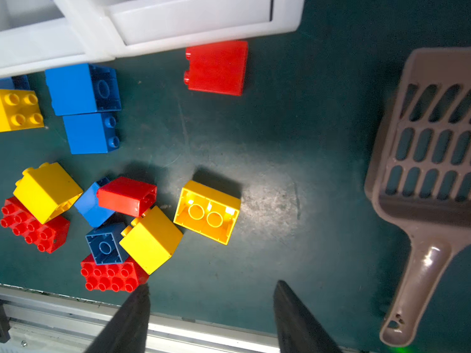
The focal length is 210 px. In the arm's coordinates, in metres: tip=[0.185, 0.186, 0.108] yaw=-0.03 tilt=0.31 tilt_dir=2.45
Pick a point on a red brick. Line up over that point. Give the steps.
Red brick: pixel (215, 68)
Going straight down, the gripper lands at: (228, 215)
Gap right in the picture ≈ -0.013 m
Gap up in the picture ≈ 0.100 m
Picture right, in the arm's axes = (cos(yaw), sin(yaw)) = (cos(-0.03), sin(-0.03)) = (1.000, -0.030)
Picture up, in the arm's axes = (-sin(yaw), cos(yaw)) = (0.030, 1.000)
Move = gap right · picture right + gap up · picture up = -0.013 · (1.000, -0.030) + 0.100 · (0.030, 1.000) = (-0.010, 0.100) m
New position = tip + move = (0.185, 0.186) + (-0.010, 0.100) = (0.175, 0.286) m
Length of the move = √((-0.010)² + 0.100²) = 0.100 m
Lined up to begin with (within 0.02 m)? 0.100 ≥ 0.02, so no
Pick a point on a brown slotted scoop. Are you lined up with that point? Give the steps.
Brown slotted scoop: pixel (440, 146)
Going straight down, the gripper lands at: (228, 215)
Gap right in the picture ≈ 0.137 m
Gap up in the picture ≈ 0.051 m
Picture right, in the arm's axes = (cos(yaw), sin(yaw)) = (cos(-0.03), sin(-0.03)) = (1.000, -0.030)
Picture up, in the arm's axes = (-sin(yaw), cos(yaw)) = (0.030, 1.000)
Move = gap right · picture right + gap up · picture up = 0.137 · (1.000, -0.030) + 0.051 · (0.030, 1.000) = (0.139, 0.047) m
New position = tip + move = (0.185, 0.186) + (0.139, 0.047) = (0.324, 0.233) m
Length of the move = √(0.139² + 0.047²) = 0.147 m
Lined up (within 0.02 m)? 0.147 ≥ 0.02, so no
